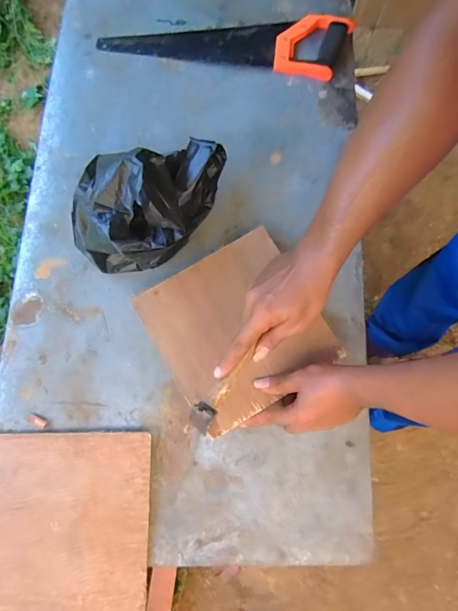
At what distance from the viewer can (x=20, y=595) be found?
47.5 centimetres

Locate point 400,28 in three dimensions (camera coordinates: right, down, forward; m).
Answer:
(0.598, -0.965, 1.347)

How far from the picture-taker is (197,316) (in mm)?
534

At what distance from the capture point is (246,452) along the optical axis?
1.762ft

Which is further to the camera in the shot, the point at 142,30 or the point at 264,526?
the point at 142,30

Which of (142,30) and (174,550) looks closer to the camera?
(174,550)

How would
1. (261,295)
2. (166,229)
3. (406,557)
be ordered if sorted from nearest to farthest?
(261,295), (166,229), (406,557)

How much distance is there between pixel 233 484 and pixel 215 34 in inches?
29.19

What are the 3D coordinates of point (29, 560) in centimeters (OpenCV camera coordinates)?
(-24.9, 31.8, 48.3)

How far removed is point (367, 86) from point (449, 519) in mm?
1375

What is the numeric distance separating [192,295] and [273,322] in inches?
6.15

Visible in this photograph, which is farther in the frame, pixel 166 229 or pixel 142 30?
pixel 142 30

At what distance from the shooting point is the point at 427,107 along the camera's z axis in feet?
1.102

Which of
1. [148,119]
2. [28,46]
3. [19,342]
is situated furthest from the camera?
[28,46]

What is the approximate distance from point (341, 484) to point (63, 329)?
447 mm

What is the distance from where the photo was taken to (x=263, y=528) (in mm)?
514

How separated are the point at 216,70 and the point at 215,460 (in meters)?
0.638

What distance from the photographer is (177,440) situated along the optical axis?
536 millimetres

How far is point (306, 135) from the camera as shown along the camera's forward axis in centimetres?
65.2

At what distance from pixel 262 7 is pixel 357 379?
678 mm

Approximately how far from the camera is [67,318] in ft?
1.839

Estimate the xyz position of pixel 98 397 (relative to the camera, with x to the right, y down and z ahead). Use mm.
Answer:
(-183, 129, 542)

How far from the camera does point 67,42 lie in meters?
0.679
